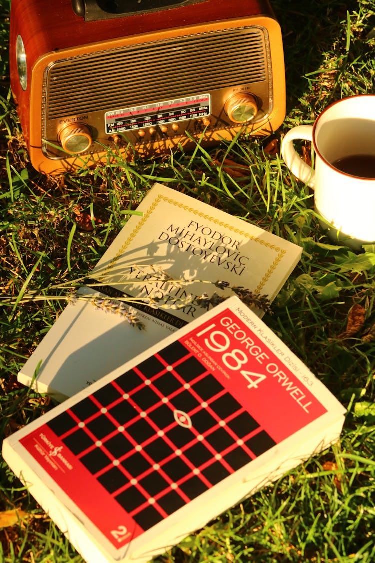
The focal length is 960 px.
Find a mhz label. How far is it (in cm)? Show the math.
Pixel: (158, 113)
Edges: (106, 123), (209, 103)
Size in pixels = √((209 - 106)² + (123 - 103)²) = 105 px
Real size ≈ 8.3 cm
Depth = focal length × real size / size in pixels = 960 × 8.3 / 105 = 75.9 cm
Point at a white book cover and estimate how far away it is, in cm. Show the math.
Pixel: (149, 257)
Edges: (18, 379), (250, 224)
Size in pixels = √((250 - 18)² + (379 - 224)²) = 279 px
Real size ≈ 21.3 cm
Depth = focal length × real size / size in pixels = 960 × 21.3 / 279 = 73.3 cm
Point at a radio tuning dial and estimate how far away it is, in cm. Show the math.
Pixel: (242, 107)
Edges: (227, 113), (256, 101)
Size in pixels = √((256 - 227)² + (113 - 101)²) = 31 px
Real size ≈ 2.5 cm
Depth = focal length × real size / size in pixels = 960 × 2.5 / 31 = 77.4 cm
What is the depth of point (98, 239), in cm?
76.5
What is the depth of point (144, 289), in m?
0.73
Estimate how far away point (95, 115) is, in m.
0.74
